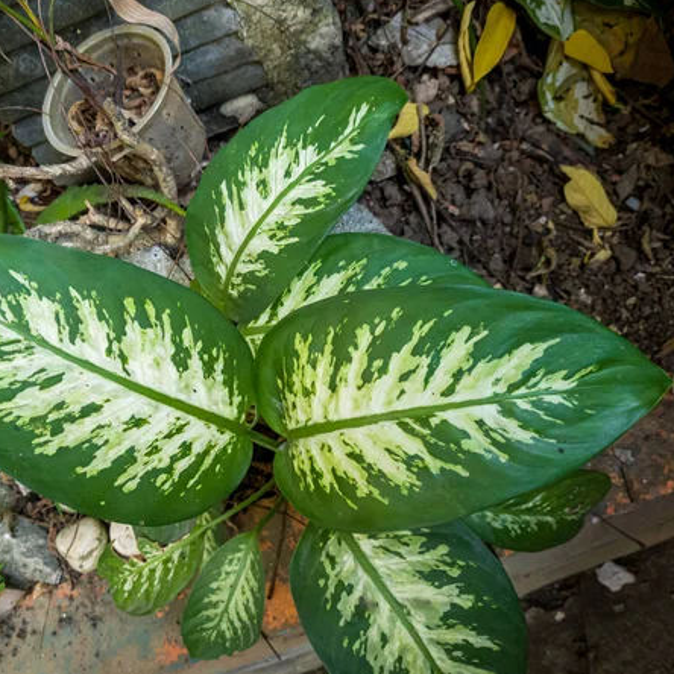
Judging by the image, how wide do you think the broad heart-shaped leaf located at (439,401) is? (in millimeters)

Looks like 113 mm.

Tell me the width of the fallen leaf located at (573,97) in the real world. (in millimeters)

Around 50 mm, I'd say.

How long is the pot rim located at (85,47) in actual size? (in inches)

around 4.5 in

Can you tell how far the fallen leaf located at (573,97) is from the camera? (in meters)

That's 0.701 m.

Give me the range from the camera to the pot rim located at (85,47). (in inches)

It's about 23.9 in away.

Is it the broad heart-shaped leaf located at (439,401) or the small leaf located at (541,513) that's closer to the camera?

The broad heart-shaped leaf is closest.

